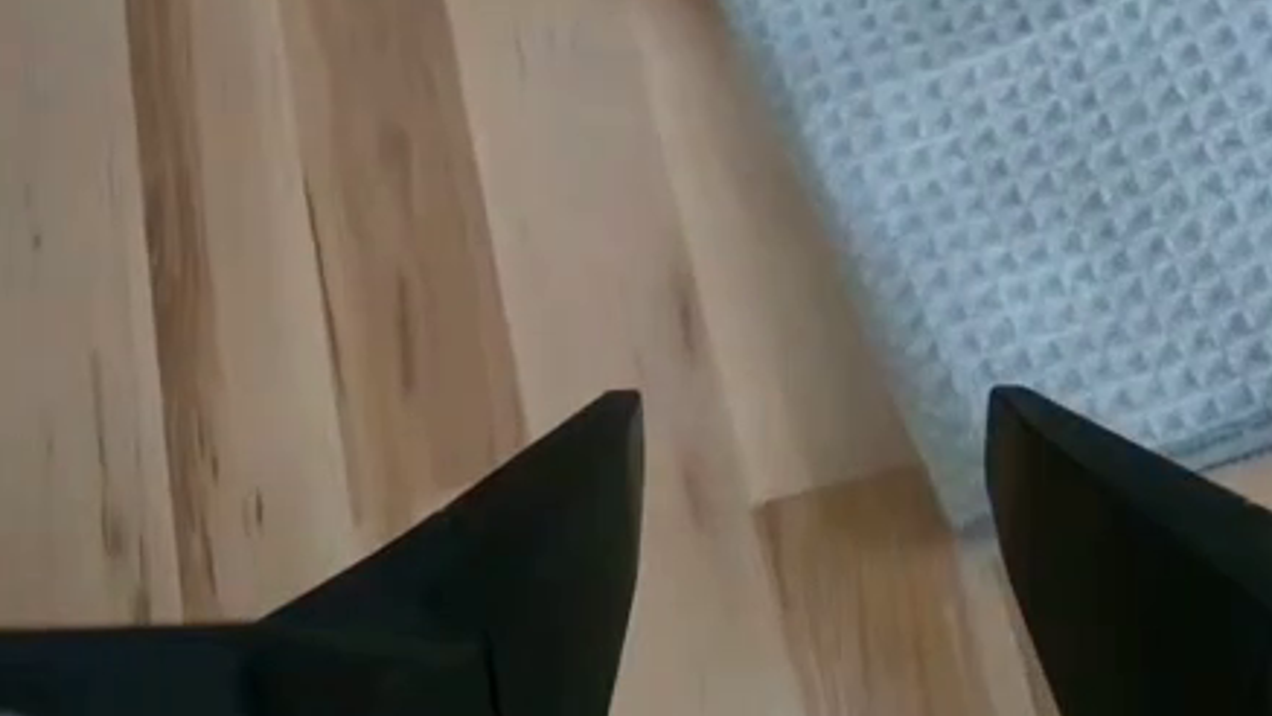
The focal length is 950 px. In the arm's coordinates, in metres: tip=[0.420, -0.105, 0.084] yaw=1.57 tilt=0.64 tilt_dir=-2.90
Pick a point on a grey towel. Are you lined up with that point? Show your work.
Grey towel: at (1189, 1)
Going straight down, the gripper lands at: (862, 470)
Offset right in the picture ~ 0.072 m
Offset up in the picture ~ 0.096 m
Picture right, in the arm's axes = (cos(yaw), sin(yaw)) = (cos(1.57), sin(1.57)) = (0.001, 1.000)
Picture up, in the arm's axes = (-sin(yaw), cos(yaw)) = (-1.000, 0.001)
Move = offset right * picture right + offset up * picture up = 0.072 * (0.001, 1.000) + 0.096 * (-1.000, 0.001) = (-0.096, 0.072) m
Target = tip + move = (0.420, -0.105) + (-0.096, 0.072) = (0.324, -0.033) m
Distance to move = sqrt((-0.096)**2 + 0.072**2) = 0.120 m
Lined up (within 0.02 m)? 0.120 >= 0.02, so no
